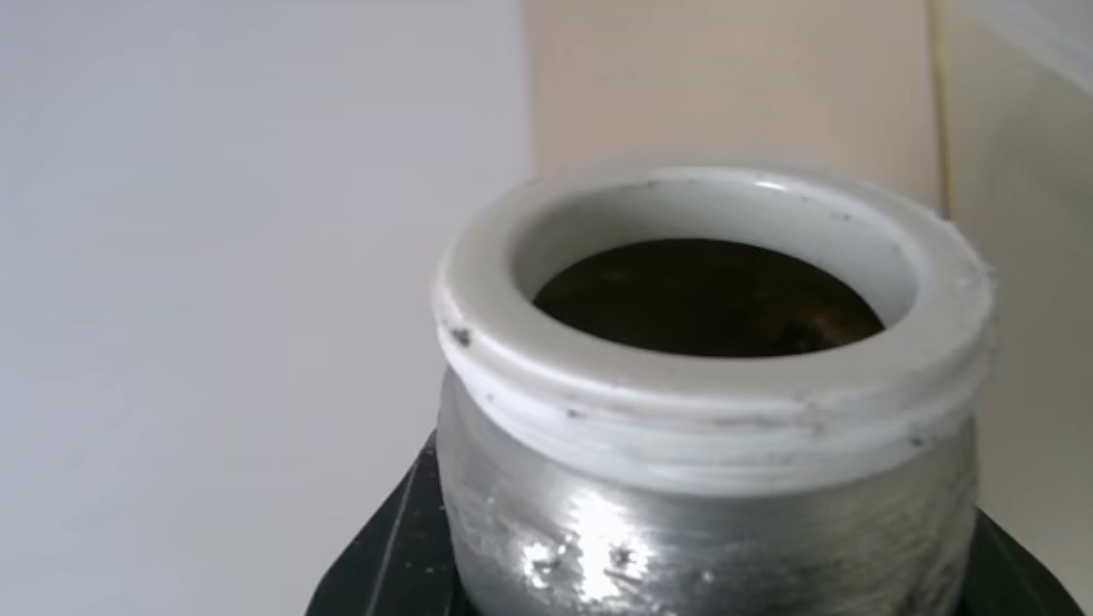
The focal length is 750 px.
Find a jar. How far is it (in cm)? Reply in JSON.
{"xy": [749, 522], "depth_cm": 5.2}
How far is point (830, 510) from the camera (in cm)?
5.3
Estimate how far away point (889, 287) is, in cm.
6.1
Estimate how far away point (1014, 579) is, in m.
0.07
